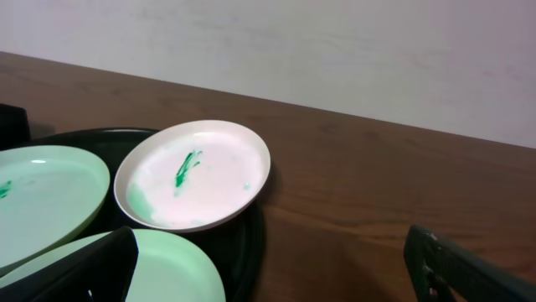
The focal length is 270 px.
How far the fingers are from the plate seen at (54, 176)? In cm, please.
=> 34.9 centimeters
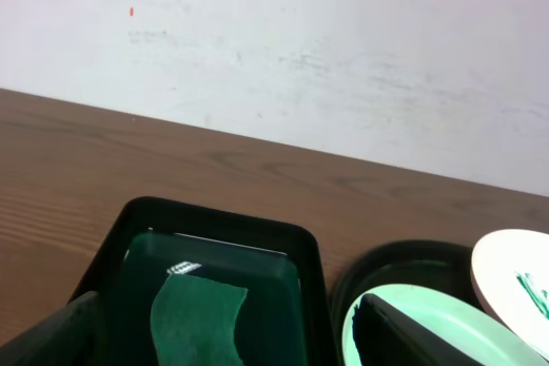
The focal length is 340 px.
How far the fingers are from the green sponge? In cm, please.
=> 17.2 centimeters
